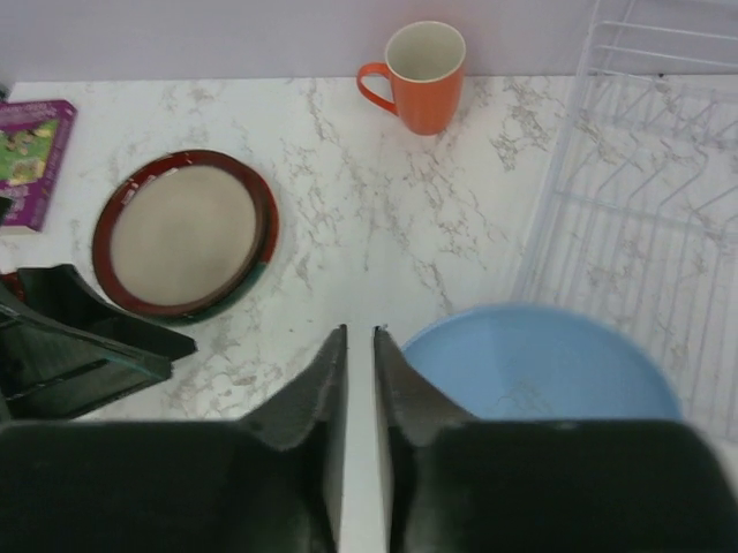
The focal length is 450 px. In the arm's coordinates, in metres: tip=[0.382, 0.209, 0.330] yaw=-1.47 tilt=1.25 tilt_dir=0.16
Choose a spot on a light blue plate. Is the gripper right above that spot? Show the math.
Light blue plate: at (509, 362)
Where the gripper would land: (414, 416)
Gap right in the picture ≈ 0.073 m
Gap up in the picture ≈ 0.023 m
Picture right, in the arm's axes = (cos(yaw), sin(yaw)) = (cos(-1.47), sin(-1.47)) = (0.101, -0.995)
Picture up, in the arm's axes = (-sin(yaw), cos(yaw)) = (0.995, 0.101)
Move = gap right * picture right + gap up * picture up = 0.073 * (0.101, -0.995) + 0.023 * (0.995, 0.101) = (0.030, -0.070) m
Goal = tip + move = (0.382, 0.209) + (0.030, -0.070) = (0.412, 0.139) m
Length of the move = sqrt(0.030^2 + (-0.070)^2) = 0.076 m
Lined up (within 0.02 m)? 0.076 >= 0.02, so no
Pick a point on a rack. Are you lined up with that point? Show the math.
Rack: at (634, 242)
Where the gripper would land: (414, 416)
Gap right in the picture ≈ 0.236 m
Gap up in the picture ≈ 0.169 m
Picture right, in the arm's axes = (cos(yaw), sin(yaw)) = (cos(-1.47), sin(-1.47)) = (0.101, -0.995)
Picture up, in the arm's axes = (-sin(yaw), cos(yaw)) = (0.995, 0.101)
Move = gap right * picture right + gap up * picture up = 0.236 * (0.101, -0.995) + 0.169 * (0.995, 0.101) = (0.192, -0.218) m
Goal = tip + move = (0.382, 0.209) + (0.192, -0.218) = (0.574, -0.009) m
Length of the move = sqrt(0.192^2 + (-0.218)^2) = 0.290 m
Lined up (within 0.02 m)? 0.290 >= 0.02, so no
